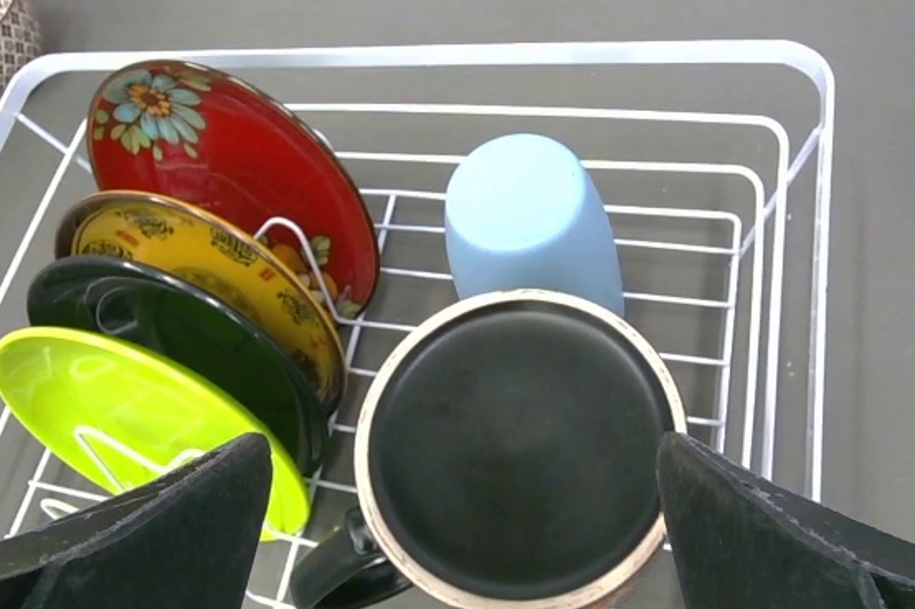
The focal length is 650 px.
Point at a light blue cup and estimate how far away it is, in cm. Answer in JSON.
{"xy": [529, 225], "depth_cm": 23.0}
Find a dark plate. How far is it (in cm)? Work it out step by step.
Pixel: (124, 299)
Endpoints: (45, 268), (324, 420)
Apparent span = √((324 - 45)² + (420 - 268)²) = 318 px
Physical span ≈ 12.9 cm
Distance = focal length · physical span / apparent span = 650 · 12.9 / 318 = 26.4 cm
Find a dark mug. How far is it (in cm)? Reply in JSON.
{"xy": [514, 420], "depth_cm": 20.1}
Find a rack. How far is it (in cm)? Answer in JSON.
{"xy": [719, 225], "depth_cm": 34.8}
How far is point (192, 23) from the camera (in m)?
0.507
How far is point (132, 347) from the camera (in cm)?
23.7
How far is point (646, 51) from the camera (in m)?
0.261
